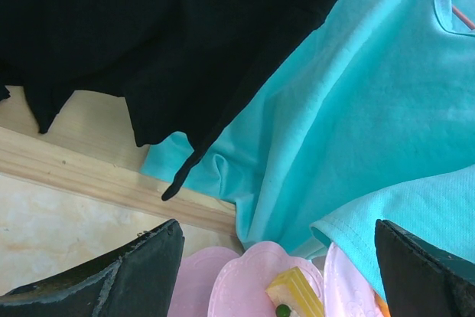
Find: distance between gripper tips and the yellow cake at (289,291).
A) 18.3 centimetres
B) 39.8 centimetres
A) 18.3 centimetres
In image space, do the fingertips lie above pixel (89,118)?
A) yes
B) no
B) no
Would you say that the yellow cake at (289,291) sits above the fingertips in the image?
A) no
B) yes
A) no
